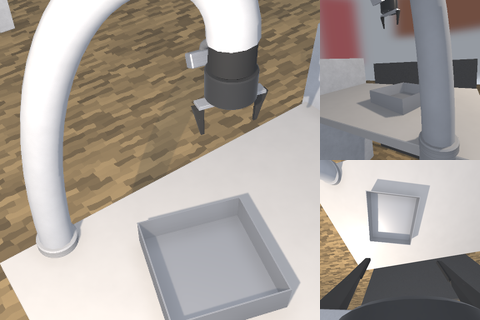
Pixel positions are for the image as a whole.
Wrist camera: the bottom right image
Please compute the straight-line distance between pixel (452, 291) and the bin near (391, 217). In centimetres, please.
61 cm
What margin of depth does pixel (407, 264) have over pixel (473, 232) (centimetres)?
31 cm
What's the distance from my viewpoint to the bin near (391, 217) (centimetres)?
41 cm
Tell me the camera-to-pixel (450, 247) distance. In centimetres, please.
52 cm
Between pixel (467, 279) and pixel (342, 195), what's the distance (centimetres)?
93 cm
